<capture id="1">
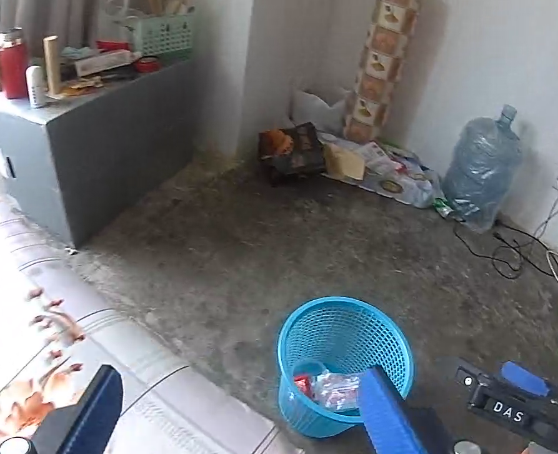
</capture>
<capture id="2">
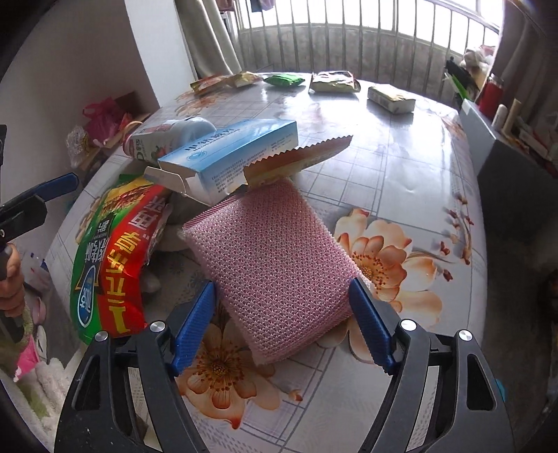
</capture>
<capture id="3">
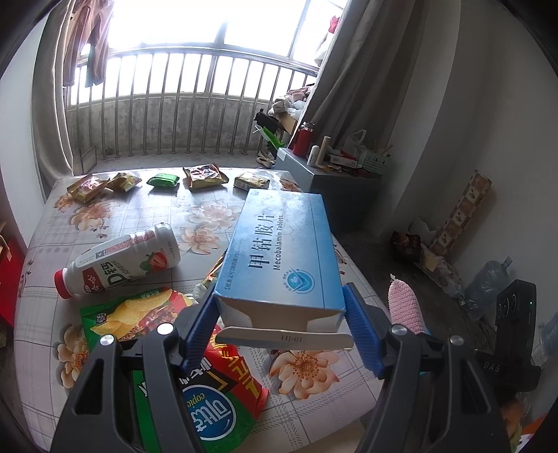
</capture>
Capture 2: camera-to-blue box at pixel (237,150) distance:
15 cm
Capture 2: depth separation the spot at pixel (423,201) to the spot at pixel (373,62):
112 cm
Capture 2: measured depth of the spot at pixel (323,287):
11 cm
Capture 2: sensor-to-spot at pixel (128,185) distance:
19 cm
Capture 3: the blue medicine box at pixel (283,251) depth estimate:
13 cm
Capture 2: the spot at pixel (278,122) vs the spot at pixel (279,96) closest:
the spot at pixel (278,122)
